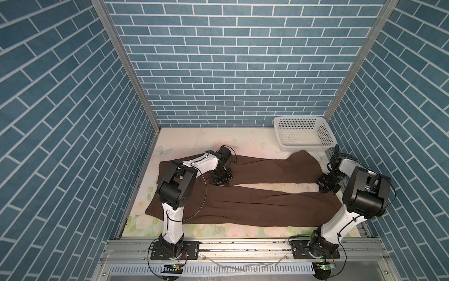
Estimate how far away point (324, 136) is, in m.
1.12
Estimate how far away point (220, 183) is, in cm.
87.0
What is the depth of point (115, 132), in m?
0.82
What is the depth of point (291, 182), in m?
0.97
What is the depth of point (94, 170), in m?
0.69
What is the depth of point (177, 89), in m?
1.03
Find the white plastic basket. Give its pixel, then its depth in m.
(293, 134), 1.199 m
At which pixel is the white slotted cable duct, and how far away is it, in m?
(252, 268), 0.717 m
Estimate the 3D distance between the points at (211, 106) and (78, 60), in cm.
65.8
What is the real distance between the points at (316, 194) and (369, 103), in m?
0.52
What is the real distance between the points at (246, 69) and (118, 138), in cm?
74.6
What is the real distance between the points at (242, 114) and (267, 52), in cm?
42.0
